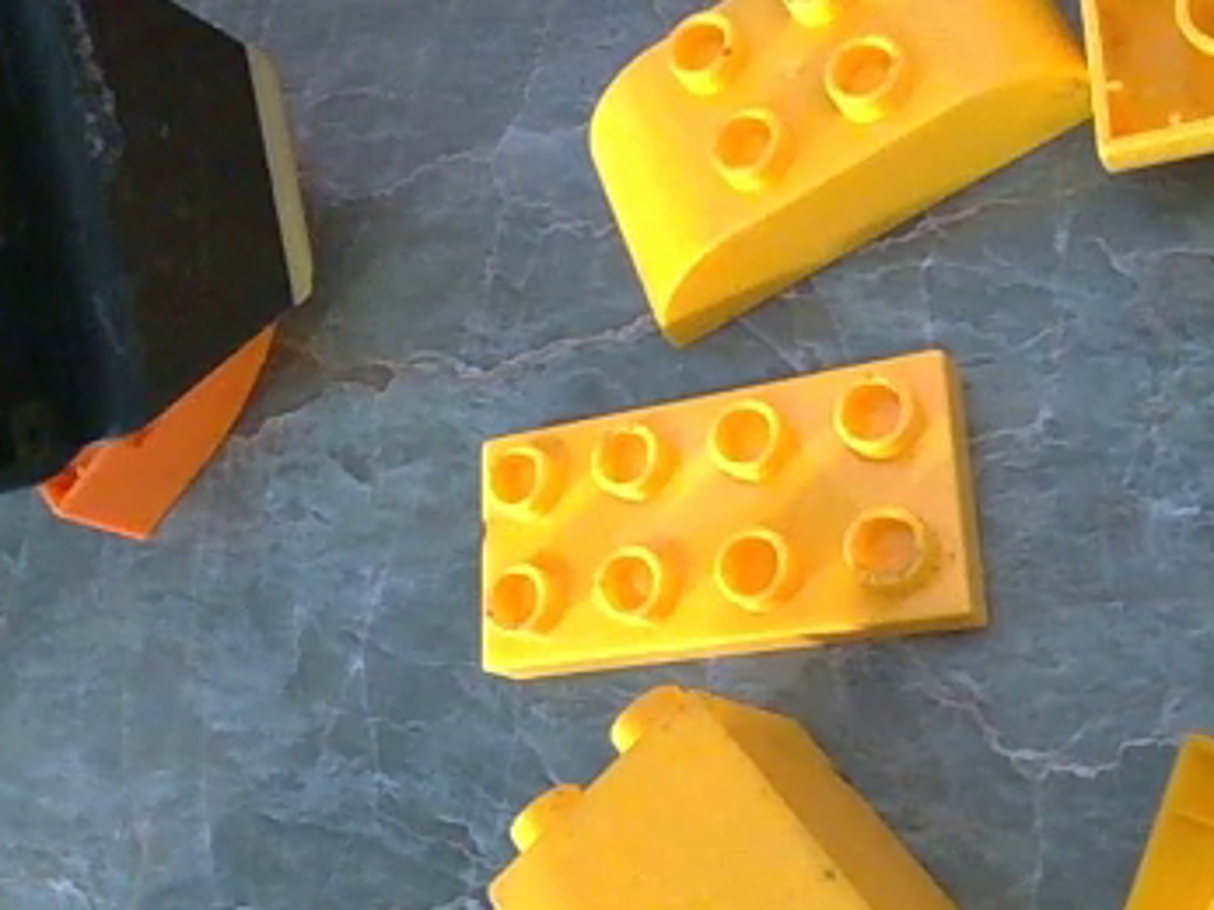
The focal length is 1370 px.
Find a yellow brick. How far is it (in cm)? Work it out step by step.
Location: (732, 512)
Opposite edges: (707, 392), (738, 652)
Size in pixels = sqrt((738 - 707)**2 + (652 - 392)**2) = 262 px
Actual size ~ 3.3 cm
Distance from the camera = focal length * actual size / size in pixels = 1370 * 3.3 / 262 = 17.3 cm
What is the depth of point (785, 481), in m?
0.164
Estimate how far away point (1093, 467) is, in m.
0.158
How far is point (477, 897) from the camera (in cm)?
18.0
